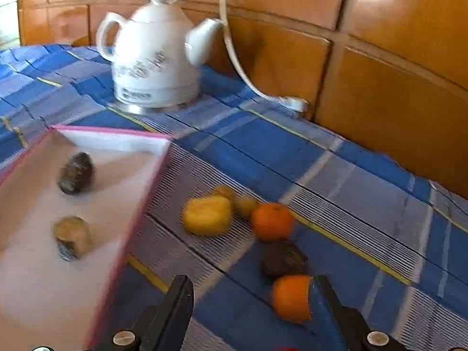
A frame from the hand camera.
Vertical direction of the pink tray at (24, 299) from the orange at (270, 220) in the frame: down
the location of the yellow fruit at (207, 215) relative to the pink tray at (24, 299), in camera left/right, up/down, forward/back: 0.155m to the right, 0.072m up and 0.082m forward
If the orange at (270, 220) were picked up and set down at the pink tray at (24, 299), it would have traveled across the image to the left.
